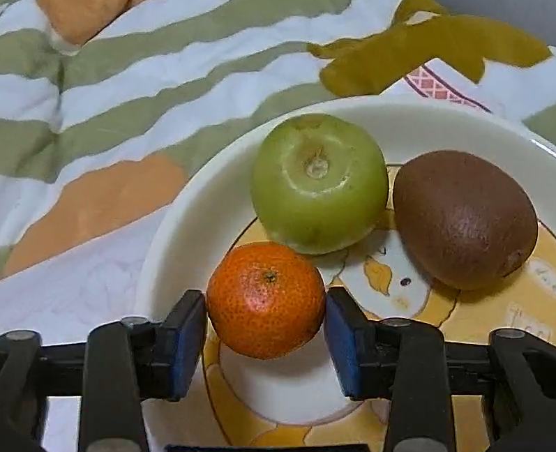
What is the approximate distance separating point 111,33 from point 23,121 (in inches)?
7.87

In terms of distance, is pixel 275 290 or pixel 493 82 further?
pixel 493 82

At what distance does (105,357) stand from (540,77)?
447 millimetres

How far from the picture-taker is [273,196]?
0.185m

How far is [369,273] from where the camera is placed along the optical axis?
208 mm

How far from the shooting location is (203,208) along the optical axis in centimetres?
19.6

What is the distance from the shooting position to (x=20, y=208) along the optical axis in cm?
44.7

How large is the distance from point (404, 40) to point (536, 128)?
148mm

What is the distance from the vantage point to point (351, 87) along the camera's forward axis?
0.450 metres

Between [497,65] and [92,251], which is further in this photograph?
[497,65]

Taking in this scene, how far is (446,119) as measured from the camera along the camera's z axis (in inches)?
8.70

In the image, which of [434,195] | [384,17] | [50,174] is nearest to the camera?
[434,195]

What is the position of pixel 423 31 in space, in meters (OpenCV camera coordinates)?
(0.137, -0.180, 0.452)

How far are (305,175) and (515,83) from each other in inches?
12.48

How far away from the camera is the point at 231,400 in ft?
0.580

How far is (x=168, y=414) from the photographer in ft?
0.490

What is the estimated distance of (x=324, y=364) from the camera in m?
0.186

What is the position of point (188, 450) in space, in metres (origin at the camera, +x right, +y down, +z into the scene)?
(-0.012, 0.031, 0.066)

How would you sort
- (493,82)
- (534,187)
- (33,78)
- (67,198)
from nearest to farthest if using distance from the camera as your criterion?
(534,187)
(493,82)
(67,198)
(33,78)

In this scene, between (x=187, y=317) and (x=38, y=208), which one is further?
(x=38, y=208)

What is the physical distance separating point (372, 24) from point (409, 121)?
1.376ft

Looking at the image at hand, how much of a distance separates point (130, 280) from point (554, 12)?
0.697 metres

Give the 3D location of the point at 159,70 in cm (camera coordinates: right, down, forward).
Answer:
(-13.9, -18.0, 57.9)
